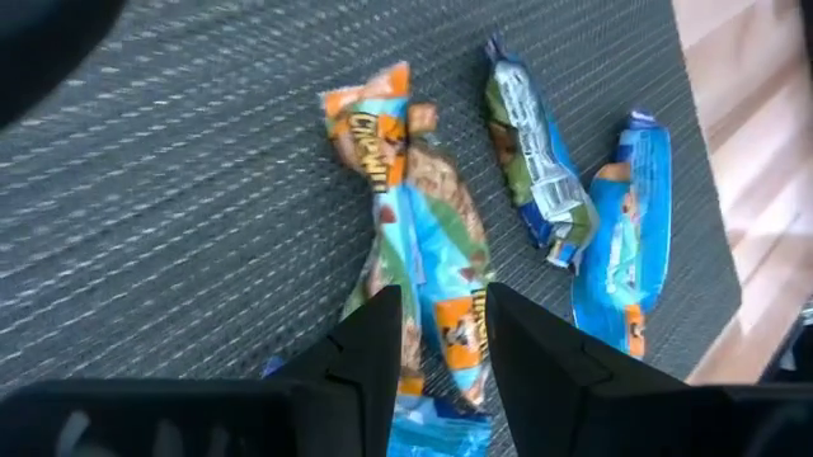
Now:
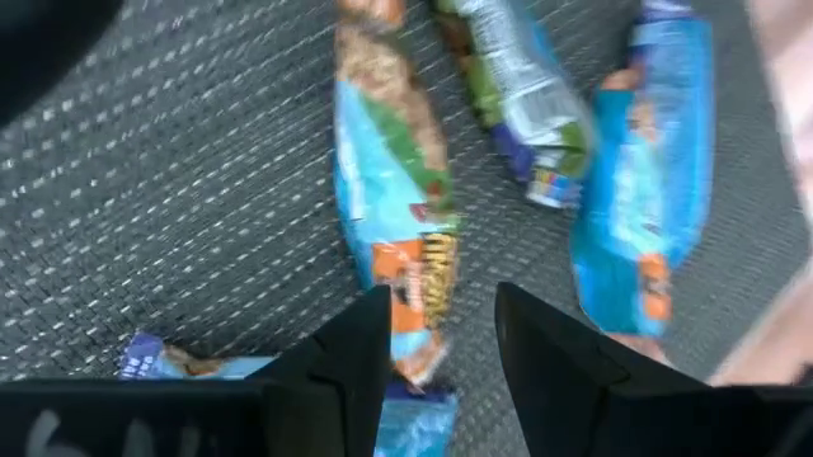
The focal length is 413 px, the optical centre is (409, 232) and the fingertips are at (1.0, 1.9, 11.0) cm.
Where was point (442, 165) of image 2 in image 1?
[483, 238]
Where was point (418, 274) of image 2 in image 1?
[472, 324]
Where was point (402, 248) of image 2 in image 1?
[457, 304]
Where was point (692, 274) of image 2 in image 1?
[657, 321]
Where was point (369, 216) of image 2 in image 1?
[430, 280]
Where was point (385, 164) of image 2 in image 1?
[439, 239]
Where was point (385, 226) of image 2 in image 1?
[443, 288]
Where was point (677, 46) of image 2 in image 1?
[649, 148]
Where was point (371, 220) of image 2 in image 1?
[432, 283]
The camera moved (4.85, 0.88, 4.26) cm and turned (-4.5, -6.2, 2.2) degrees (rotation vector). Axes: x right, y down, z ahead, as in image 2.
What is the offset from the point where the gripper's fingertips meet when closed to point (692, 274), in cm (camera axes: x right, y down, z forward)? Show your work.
Same point in image 1: (657, 321)
Lens distortion: small
Corrected for the turn = (657, 321) rotated by (4.5, 6.2, -2.2) degrees = (721, 282)
Disparity in x = 721 − 692 = 29 px
Pixels from centre = 721 − 409 = 312 px
Depth = (focal length × move right − pixels from centre × move ahead) ÷ disparity = (413 × 4.85 − 312 × 4.26) ÷ 29 = (2003.05 − 1329.12) ÷ 29 = 673.93 ÷ 29 = 23.2 cm
Right of the camera ≈ 16.1 cm
Down from the camera ≈ 2.4 cm
From the fingertips = (right, down, depth) − fingertips = (16.1, 2.4, 23.2) − (1.0, 1.9, 11.0) = (15.1, 0.5, 12.2) cm
Between the fingers? no
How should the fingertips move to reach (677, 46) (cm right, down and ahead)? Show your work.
Same point in image 1: (649, 148)
Lens distortion: small
Corrected for the turn = (649, 148) rotated by (4.5, 6.2, -2.2) degrees = (715, 95)
Disparity in y = 95 − 46 = 49 px
Pixels from centre = 95 − 232 = -137 px
Depth = (focal length × move down − pixels from centre × move ahead) ÷ disparity = (413 × 0.88 − (-137) × 4.26) ÷ 49 = (363.44 − (-583.62)) ÷ 49 = 947.06 ÷ 49 = 19.3 cm
Right of the camera ≈ 12.7 cm
Down from the camera ≈ -8.9 cm
From the fingertips = (right, down, depth) − fingertips = (12.7, -8.9, 19.3) − (1.0, 1.9, 11.0) = (11.7, -10.8, 8.3) cm
Between the fingers? no
